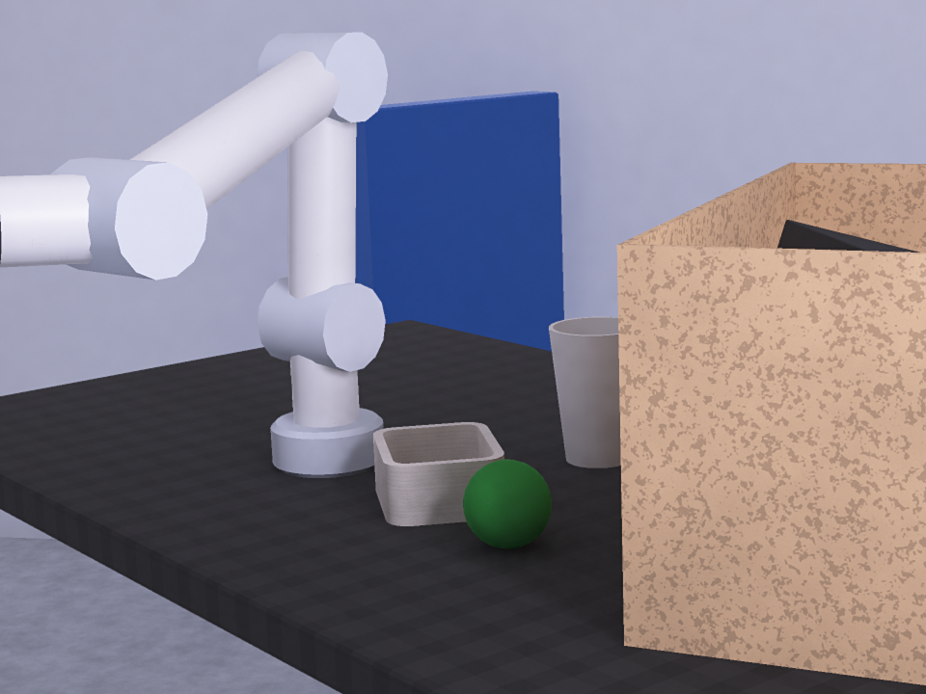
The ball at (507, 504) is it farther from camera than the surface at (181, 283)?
no
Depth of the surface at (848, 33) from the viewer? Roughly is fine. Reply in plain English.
The z-distance from the camera to the surface at (848, 33) is 3.3 meters.
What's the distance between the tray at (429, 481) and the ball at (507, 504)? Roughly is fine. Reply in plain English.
In the real scene, the tray at (429, 481) and the ball at (507, 504) are separated by 0.1 meters, point to point.
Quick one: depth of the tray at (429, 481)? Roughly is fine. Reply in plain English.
Relative to the camera, the tray at (429, 481) sits at a depth of 1.1 meters.
